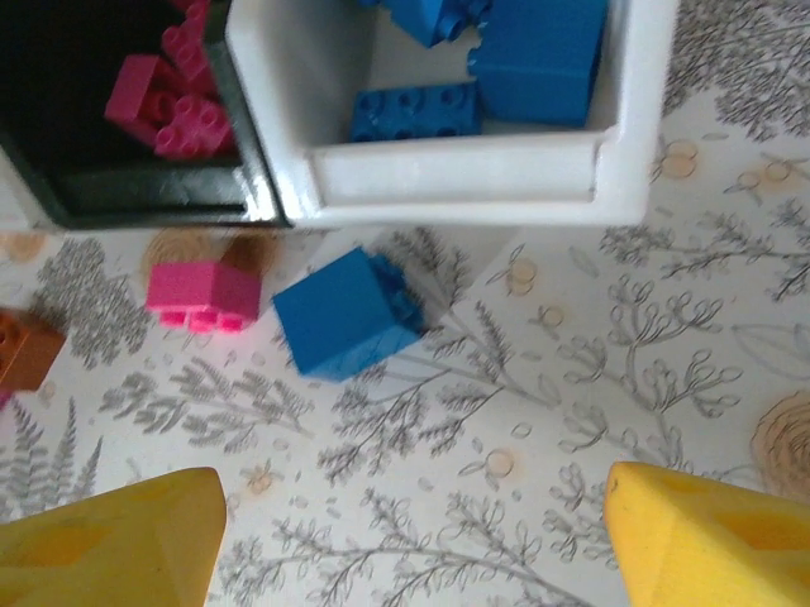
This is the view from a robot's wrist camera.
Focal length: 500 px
Tell me if the blue lego at (349, 315) is wider than 0.02m.
[A] No
[B] Yes
B
Identify the one closer to the camera: the orange-brown lego at (29, 342) or the blue brick at (535, 60).
[A] the orange-brown lego
[B] the blue brick
B
What depth does the camera see the pink lego at (200, 296) at?
[A] 0.19m
[B] 0.10m
[C] 0.06m
A
